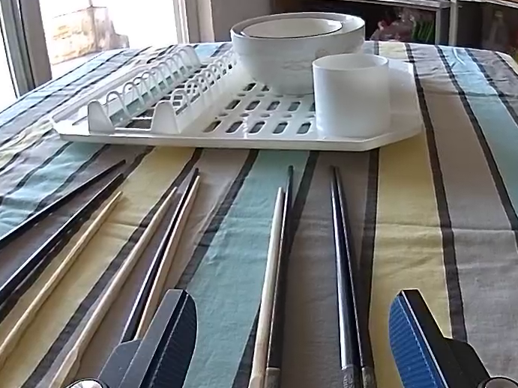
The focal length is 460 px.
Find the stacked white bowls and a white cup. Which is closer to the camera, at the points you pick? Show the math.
Stacked white bowls: at (297, 51), depth ≈ 46.0 cm
White cup: at (351, 96), depth ≈ 38.1 cm
Compare the depths: 38.1 < 46.0
Closer to the camera: white cup
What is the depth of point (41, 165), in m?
0.408
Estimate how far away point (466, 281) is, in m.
0.254
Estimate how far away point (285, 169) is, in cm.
37.8
